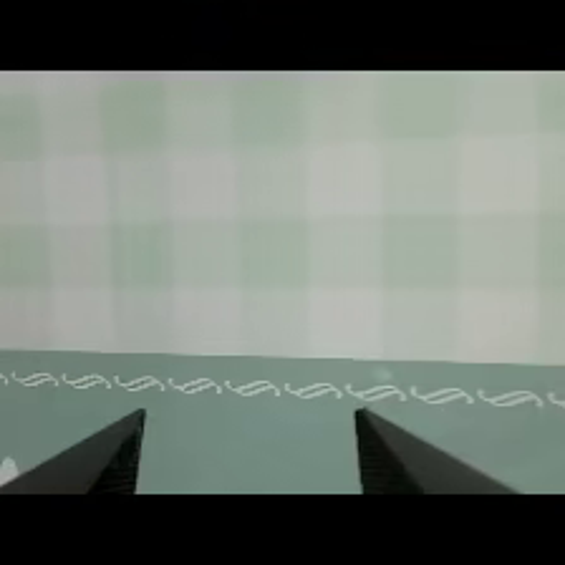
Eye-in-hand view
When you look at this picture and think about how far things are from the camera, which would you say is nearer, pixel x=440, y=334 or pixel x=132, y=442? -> The closer one is pixel x=132, y=442.
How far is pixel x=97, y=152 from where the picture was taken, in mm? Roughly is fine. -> It's 352 mm away.
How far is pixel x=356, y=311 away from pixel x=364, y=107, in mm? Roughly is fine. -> roughly 114 mm
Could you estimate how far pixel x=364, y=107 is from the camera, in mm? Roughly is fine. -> 319 mm from the camera.
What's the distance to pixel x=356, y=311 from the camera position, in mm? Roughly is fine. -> Depth: 333 mm.
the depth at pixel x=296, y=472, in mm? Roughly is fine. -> Roughly 351 mm.
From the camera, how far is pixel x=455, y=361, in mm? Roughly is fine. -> About 325 mm from the camera.
